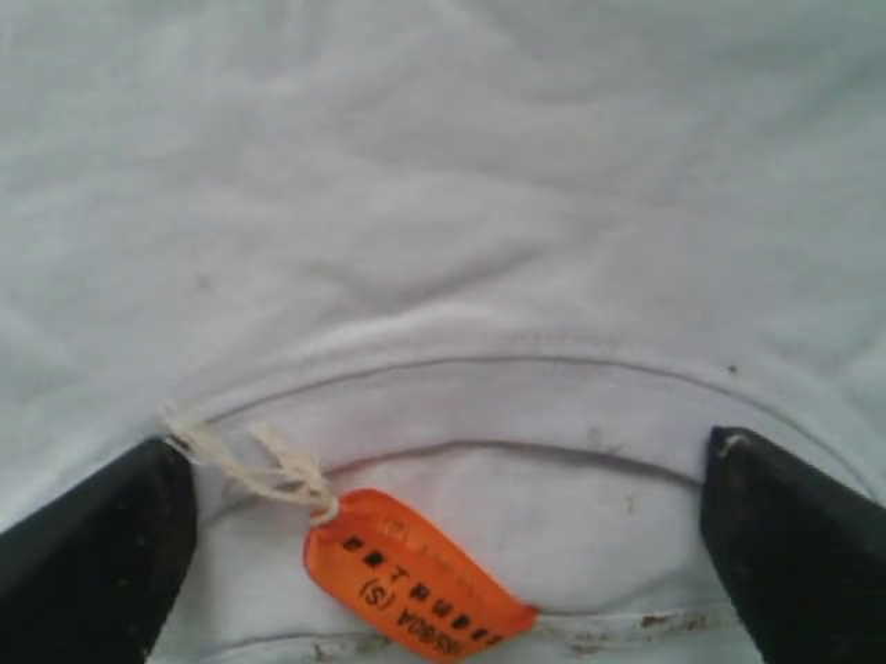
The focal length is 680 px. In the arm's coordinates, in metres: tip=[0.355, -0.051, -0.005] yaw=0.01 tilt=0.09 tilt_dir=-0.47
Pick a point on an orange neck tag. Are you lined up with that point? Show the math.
Orange neck tag: pixel (417, 581)
Going straight down, the gripper lands at: (445, 456)
Offset right in the picture ≈ -0.006 m
Offset up in the picture ≈ -0.013 m
Picture right, in the arm's axes = (cos(yaw), sin(yaw)) = (cos(0.01), sin(0.01)) = (1.000, 0.010)
Picture up, in the arm's axes = (-sin(yaw), cos(yaw)) = (-0.010, 1.000)
Move = offset right · picture right + offset up · picture up = -0.006 · (1.000, 0.010) + (-0.013) · (-0.010, 1.000) = (-0.006, -0.013) m
Goal = tip + move = (0.355, -0.051) + (-0.006, -0.013) = (0.349, -0.064) m
Length of the move = √((-0.006)² + (-0.013)²) = 0.014 m
Lined up (within 0.02 m)? 0.014 < 0.02, so yes
